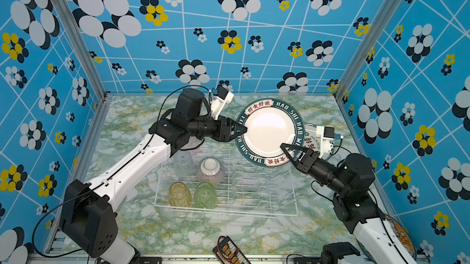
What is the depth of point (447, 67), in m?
0.706
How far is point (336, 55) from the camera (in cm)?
109.2
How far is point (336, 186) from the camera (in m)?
0.621
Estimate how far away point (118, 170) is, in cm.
48.0
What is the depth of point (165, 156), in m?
0.558
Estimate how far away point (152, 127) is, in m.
0.579
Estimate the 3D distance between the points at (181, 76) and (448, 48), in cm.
94.5
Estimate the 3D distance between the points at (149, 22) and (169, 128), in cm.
58.1
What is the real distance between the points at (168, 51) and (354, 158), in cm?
81.8
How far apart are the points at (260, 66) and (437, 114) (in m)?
0.642
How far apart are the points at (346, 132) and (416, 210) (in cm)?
36.6
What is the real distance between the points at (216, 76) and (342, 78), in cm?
59.9
